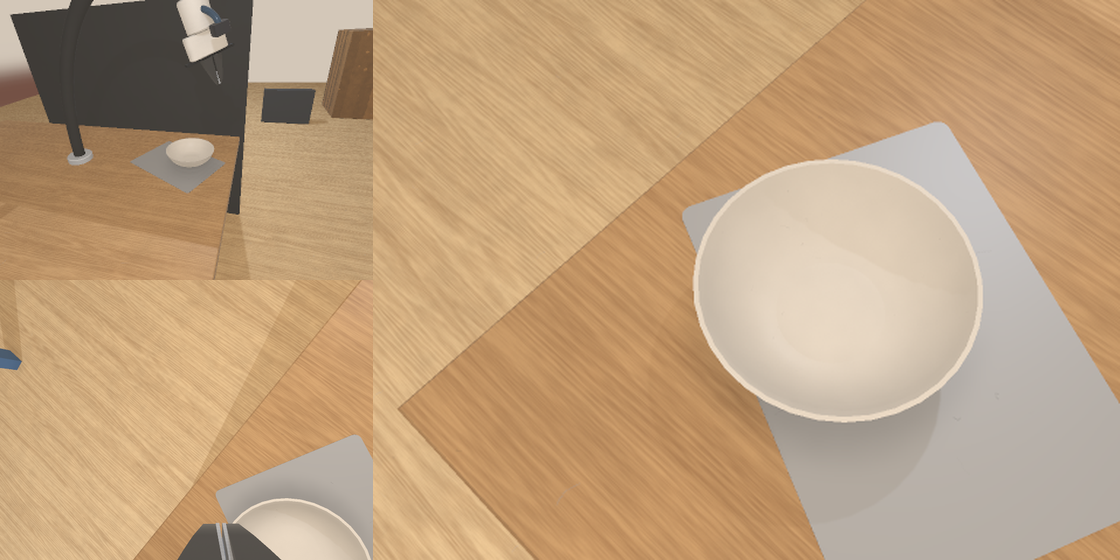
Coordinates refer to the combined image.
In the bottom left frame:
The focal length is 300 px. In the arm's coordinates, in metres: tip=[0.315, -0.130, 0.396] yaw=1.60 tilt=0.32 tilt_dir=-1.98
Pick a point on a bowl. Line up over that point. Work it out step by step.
Bowl: at (302, 531)
Spot straight below the gripper: (265, 441)
Error right in the image ≈ 0.047 m
Error up in the image ≈ -0.116 m
Image right, in the arm's axes = (cos(yaw), sin(yaw)) = (cos(1.60), sin(1.60)) = (-0.029, 1.000)
Image up, in the arm's axes = (-sin(yaw), cos(yaw)) = (-1.000, -0.029)
Move = error right · image right + error up · image up = 0.047 · (-0.029, 1.000) + (-0.116) · (-1.000, -0.029) = (0.115, 0.050) m
Goal = tip + move = (0.315, -0.130) + (0.115, 0.050) = (0.430, -0.080) m
Distance to move = √(0.115² + 0.050²) = 0.125 m
Lined up before the move (within 0.02 m)? 0.125 ≥ 0.02, so no
